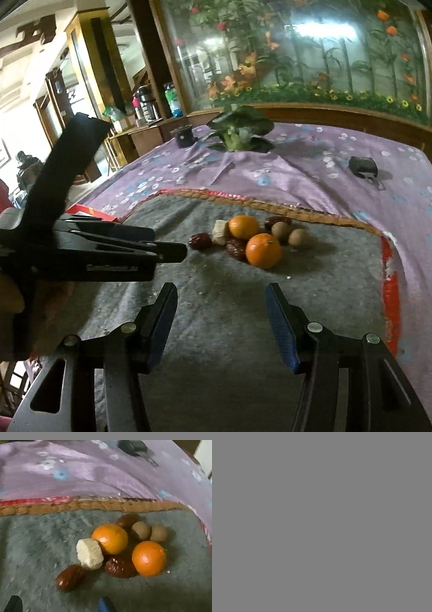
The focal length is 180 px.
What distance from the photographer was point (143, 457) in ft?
1.172

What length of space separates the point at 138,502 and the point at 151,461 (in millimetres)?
171

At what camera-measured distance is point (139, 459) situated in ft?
1.134

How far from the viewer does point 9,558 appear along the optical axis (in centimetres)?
14.3

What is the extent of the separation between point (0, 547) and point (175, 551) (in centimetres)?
19.4

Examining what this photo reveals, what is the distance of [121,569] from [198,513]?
199 millimetres

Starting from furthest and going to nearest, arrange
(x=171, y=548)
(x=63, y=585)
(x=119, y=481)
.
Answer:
1. (x=119, y=481)
2. (x=171, y=548)
3. (x=63, y=585)

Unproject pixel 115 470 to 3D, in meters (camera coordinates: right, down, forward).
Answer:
(0.016, -0.080, 0.255)

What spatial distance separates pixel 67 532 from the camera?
0.178 m

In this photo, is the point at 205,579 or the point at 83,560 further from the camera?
the point at 205,579

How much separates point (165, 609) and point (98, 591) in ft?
0.236

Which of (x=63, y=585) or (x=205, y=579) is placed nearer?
(x=63, y=585)

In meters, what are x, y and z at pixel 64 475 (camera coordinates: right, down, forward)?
(-0.055, -0.072, 0.242)

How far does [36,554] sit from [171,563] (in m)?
0.147

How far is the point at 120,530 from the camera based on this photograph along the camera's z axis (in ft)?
0.547

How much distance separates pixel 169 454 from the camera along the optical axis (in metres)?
0.415

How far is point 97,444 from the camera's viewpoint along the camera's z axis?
34.2 cm

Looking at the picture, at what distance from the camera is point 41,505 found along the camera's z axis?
0.615 ft

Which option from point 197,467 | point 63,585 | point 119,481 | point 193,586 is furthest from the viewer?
point 197,467

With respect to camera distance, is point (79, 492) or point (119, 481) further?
point (119, 481)

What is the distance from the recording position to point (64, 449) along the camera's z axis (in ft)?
0.908

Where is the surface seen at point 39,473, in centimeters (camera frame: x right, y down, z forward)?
(-8.9, -7.7, 23.5)

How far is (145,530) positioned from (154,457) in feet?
0.848
